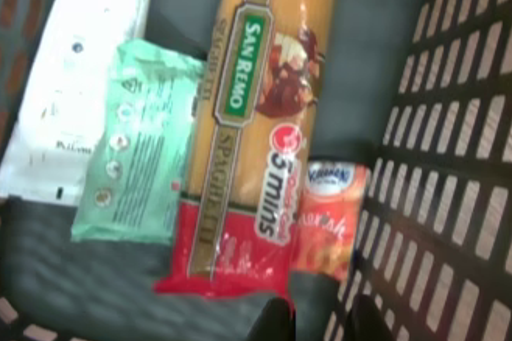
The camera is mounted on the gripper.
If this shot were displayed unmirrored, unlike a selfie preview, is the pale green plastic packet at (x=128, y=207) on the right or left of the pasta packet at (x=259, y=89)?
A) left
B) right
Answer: A) left
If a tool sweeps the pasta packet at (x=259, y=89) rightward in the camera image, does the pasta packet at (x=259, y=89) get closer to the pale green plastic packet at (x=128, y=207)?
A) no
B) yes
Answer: A) no
